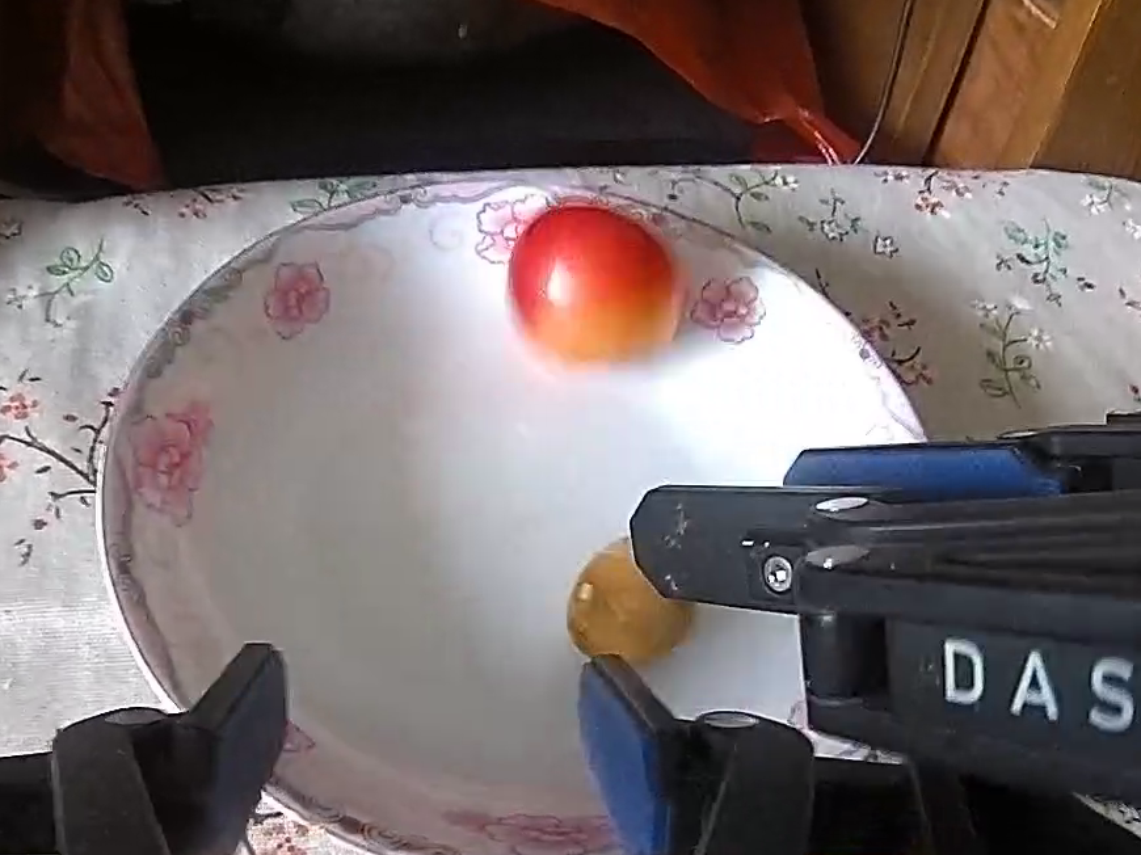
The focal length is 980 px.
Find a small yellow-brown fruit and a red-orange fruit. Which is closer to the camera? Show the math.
Small yellow-brown fruit: at (619, 609), depth ≈ 19.5 cm
Red-orange fruit: at (593, 283), depth ≈ 23.3 cm
Compare the depths: 19.5 < 23.3
Closer: small yellow-brown fruit
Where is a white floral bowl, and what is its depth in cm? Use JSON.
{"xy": [206, 510], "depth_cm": 21.0}
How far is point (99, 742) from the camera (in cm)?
9.6
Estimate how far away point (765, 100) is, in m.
0.385
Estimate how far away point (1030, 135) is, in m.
0.332
